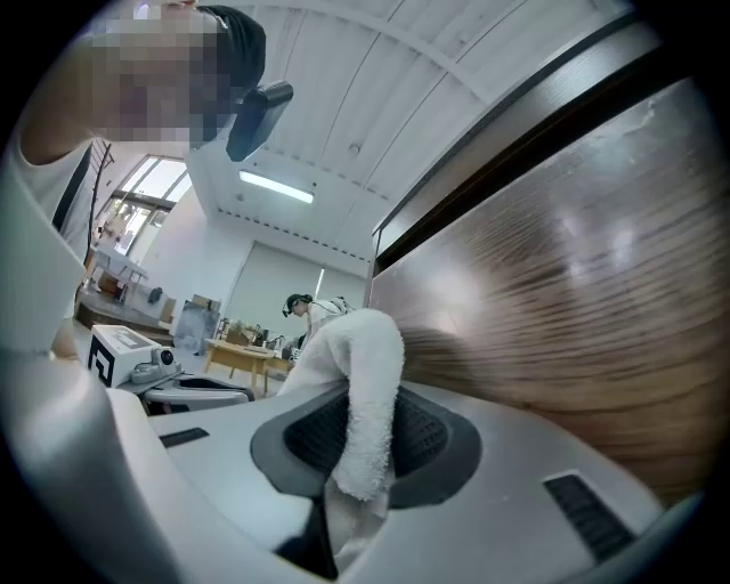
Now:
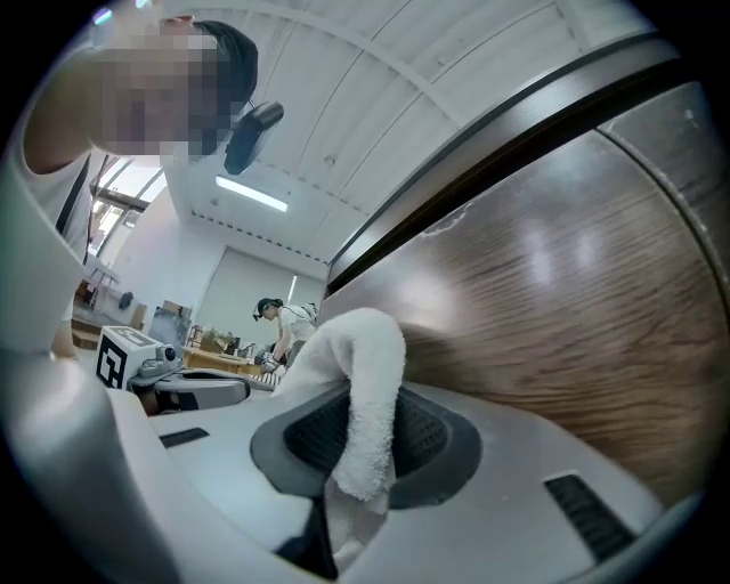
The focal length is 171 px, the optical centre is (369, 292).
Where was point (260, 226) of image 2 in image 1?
[286, 220]
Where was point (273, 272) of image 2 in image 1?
[301, 265]
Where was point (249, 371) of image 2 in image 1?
[275, 365]
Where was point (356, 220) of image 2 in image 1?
[383, 210]
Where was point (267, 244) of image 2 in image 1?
[294, 238]
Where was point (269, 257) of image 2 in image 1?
[297, 251]
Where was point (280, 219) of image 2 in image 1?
[306, 212]
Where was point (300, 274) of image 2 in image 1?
[328, 267]
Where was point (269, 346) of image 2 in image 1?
[297, 339]
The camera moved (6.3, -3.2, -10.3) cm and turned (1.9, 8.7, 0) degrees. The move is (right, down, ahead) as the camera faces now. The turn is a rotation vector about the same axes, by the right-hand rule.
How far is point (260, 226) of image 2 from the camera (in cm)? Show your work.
In image 1: (286, 220)
Lens distortion: too large to triangulate
Estimated depth ~ 324.1 cm
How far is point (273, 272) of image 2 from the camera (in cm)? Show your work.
In image 1: (301, 265)
Lens distortion: too large to triangulate
Estimated depth ~ 395.6 cm
